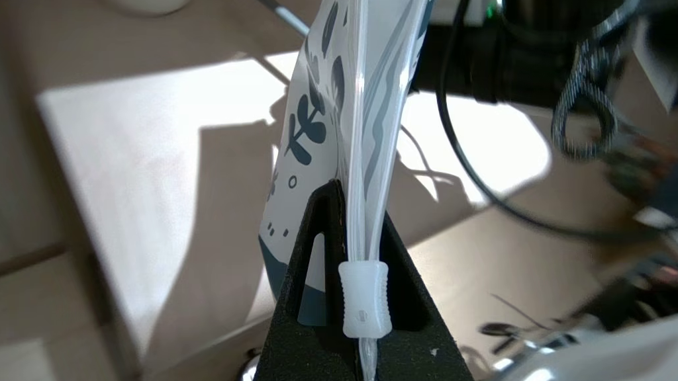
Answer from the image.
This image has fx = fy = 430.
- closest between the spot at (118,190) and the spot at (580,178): spot at (118,190)
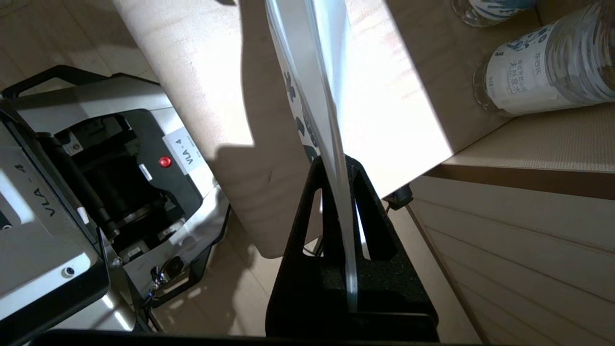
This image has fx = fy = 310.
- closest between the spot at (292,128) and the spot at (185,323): spot at (292,128)
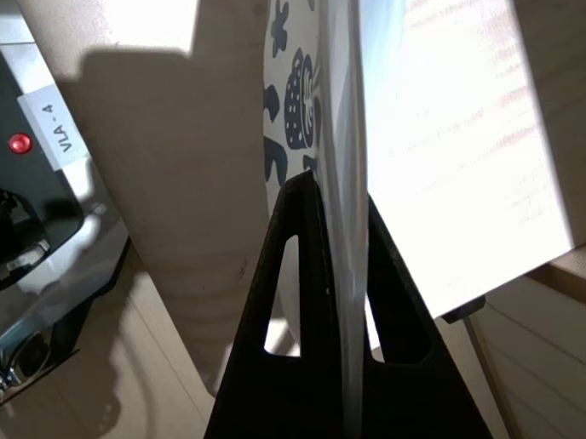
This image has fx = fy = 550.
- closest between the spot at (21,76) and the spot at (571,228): spot at (571,228)
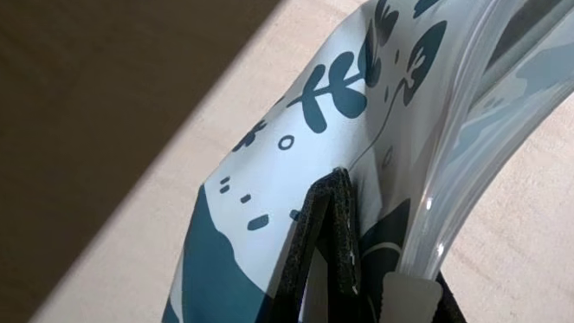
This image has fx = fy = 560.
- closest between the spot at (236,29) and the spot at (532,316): spot at (532,316)
